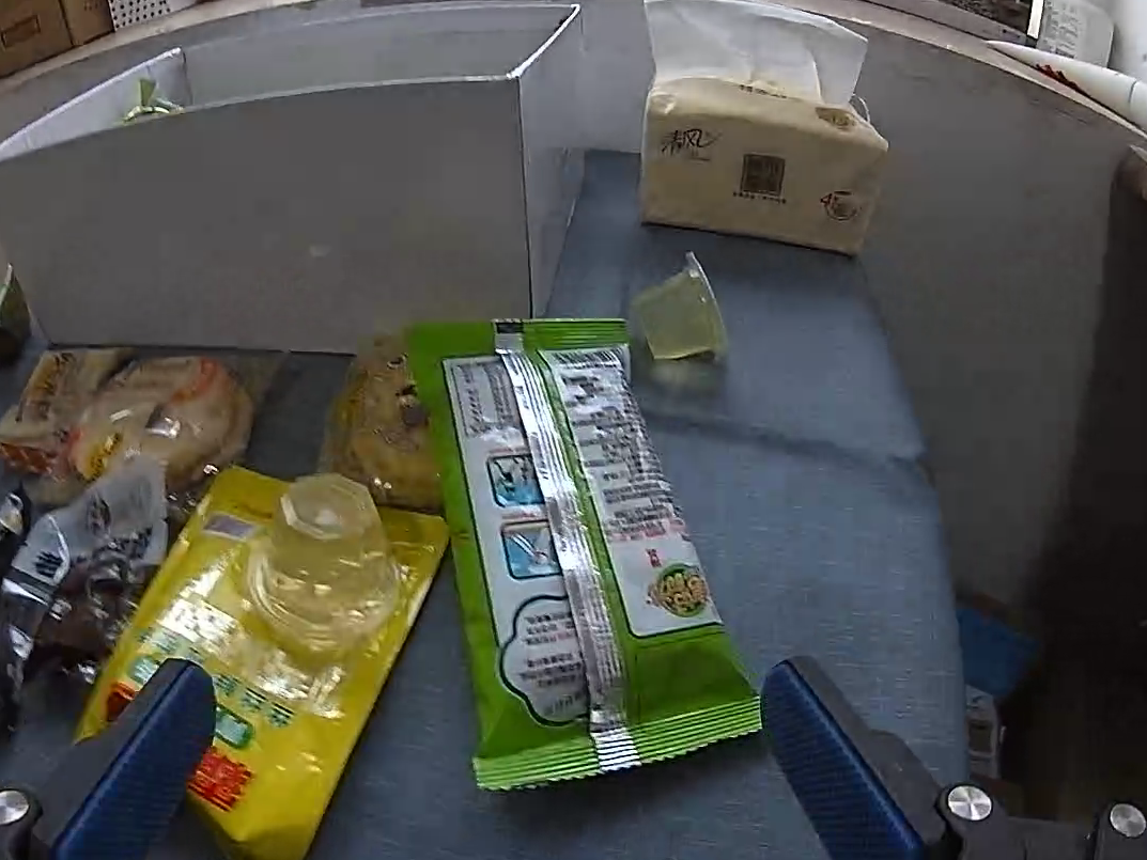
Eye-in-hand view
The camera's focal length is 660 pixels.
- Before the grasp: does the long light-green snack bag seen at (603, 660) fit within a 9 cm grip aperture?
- Yes.
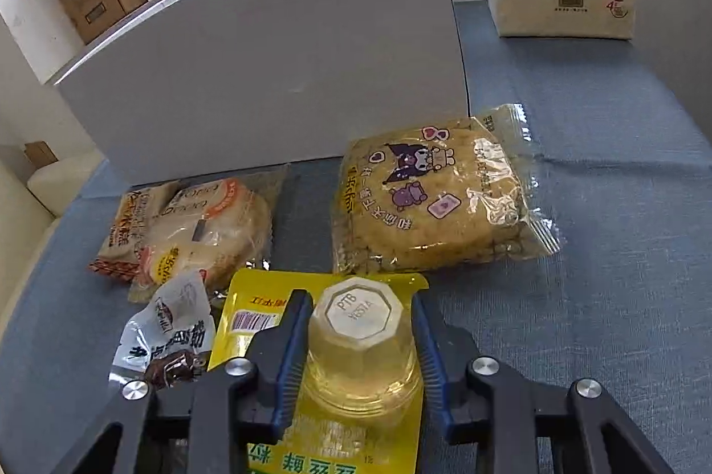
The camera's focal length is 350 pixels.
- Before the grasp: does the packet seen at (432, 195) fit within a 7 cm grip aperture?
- No.
